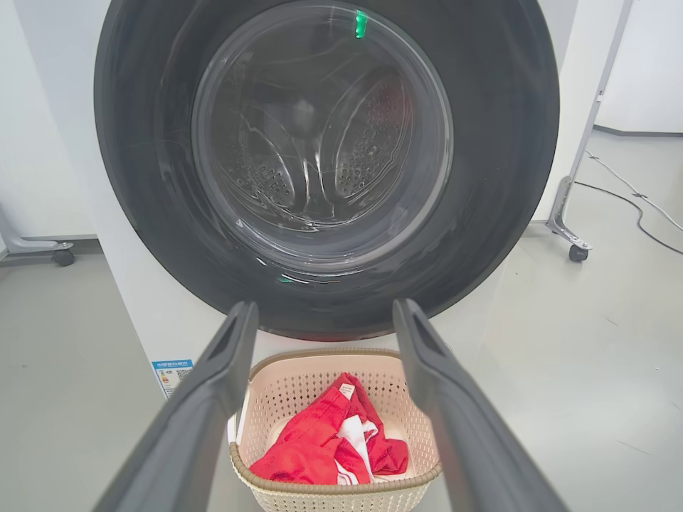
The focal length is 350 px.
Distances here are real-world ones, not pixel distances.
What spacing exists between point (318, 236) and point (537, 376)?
562mm

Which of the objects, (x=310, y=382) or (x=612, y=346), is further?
(x=612, y=346)

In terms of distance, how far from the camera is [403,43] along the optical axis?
15.20 inches

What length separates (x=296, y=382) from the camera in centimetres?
57.9

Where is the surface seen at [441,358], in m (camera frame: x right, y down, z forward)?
(0.023, 0.024, 0.081)

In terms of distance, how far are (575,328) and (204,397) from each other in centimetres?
100.7

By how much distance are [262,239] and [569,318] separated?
825mm

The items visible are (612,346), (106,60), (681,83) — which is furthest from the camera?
(681,83)

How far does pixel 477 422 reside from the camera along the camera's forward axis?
6.6 centimetres

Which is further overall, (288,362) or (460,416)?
(288,362)

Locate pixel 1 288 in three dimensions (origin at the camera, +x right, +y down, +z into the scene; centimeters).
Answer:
(-101.8, 9.5, 95.2)

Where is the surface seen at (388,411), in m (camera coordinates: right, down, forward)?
(0.084, 0.278, 0.610)

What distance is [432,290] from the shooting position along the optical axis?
18.20 inches

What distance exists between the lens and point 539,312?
3.012ft

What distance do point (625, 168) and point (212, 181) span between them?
247.9 cm

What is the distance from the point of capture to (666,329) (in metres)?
0.866

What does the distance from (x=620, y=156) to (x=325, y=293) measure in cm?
270.4

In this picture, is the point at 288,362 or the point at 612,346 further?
the point at 612,346

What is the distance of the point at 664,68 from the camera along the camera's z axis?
103.49 inches

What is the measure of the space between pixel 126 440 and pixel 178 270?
0.359 metres

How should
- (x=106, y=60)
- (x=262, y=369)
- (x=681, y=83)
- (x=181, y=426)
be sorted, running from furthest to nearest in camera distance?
1. (x=681, y=83)
2. (x=262, y=369)
3. (x=106, y=60)
4. (x=181, y=426)

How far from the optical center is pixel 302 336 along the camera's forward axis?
18.68 inches

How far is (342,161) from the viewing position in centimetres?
47.9
